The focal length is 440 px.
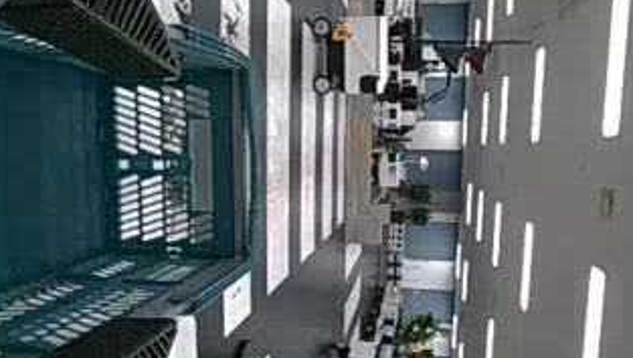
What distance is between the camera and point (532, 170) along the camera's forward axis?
598.2 centimetres

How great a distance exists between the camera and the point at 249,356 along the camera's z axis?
288.1 cm

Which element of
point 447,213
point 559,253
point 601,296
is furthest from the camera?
point 447,213

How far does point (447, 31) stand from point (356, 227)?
27.967 feet

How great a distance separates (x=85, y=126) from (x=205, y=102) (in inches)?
4.43

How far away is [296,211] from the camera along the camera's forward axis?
3.93 metres

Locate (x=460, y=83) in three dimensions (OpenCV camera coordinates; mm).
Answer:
(4347, -2867, 13147)

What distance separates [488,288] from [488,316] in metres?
0.56

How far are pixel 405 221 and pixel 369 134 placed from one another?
7182 millimetres

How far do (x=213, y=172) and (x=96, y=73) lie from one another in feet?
0.48

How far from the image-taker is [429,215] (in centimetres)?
1386.8

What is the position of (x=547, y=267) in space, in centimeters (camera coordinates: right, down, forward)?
(280.9, 108.5, 513.4)

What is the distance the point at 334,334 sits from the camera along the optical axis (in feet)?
19.93

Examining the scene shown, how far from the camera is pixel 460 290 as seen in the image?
12.84 metres

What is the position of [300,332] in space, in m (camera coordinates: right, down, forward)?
(-0.154, 1.504, 4.230)

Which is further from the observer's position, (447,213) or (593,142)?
(447,213)

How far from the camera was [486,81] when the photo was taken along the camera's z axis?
1000.9 cm

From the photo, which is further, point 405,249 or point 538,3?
point 405,249

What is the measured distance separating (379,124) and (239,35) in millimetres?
6715

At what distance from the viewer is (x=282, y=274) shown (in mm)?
3581

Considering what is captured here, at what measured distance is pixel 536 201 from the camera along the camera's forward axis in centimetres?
568.5

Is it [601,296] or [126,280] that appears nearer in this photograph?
[126,280]

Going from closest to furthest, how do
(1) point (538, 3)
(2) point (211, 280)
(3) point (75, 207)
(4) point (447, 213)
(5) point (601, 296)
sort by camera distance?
(2) point (211, 280), (3) point (75, 207), (5) point (601, 296), (1) point (538, 3), (4) point (447, 213)
